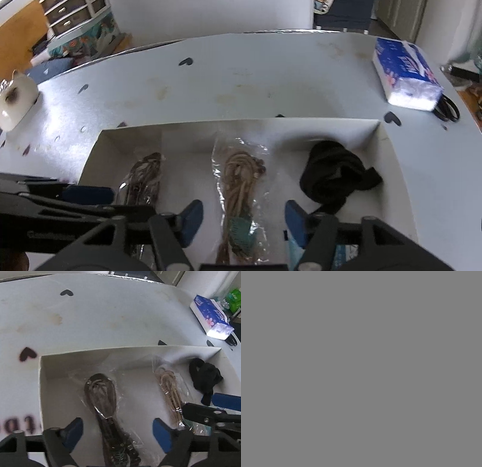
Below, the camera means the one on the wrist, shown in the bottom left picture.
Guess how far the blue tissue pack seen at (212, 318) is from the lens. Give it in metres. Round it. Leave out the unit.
0.36

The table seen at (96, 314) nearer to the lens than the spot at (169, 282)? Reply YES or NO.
YES

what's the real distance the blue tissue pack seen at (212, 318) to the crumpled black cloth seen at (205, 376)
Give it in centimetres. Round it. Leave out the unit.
20

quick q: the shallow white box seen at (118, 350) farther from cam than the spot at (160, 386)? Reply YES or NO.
NO

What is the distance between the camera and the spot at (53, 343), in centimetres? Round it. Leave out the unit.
24

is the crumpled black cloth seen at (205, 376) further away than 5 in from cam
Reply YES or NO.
YES

